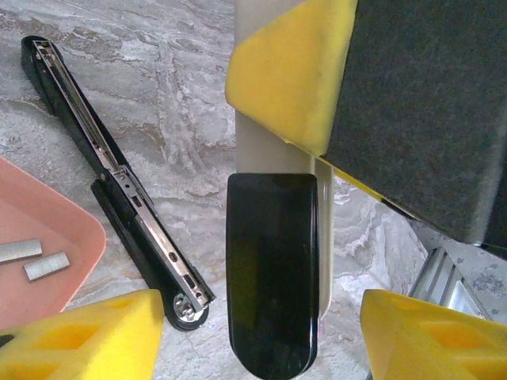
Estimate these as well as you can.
Query: Compute the lateral displacement of the pink tray near <34, 211> from the center of the fingertips. Round it.
Result: Left 0.17 meters.
Query: Where along the depth axis is the pink tray near <34, 211>, counting from the camera? Round it.
Result: 0.22 meters.
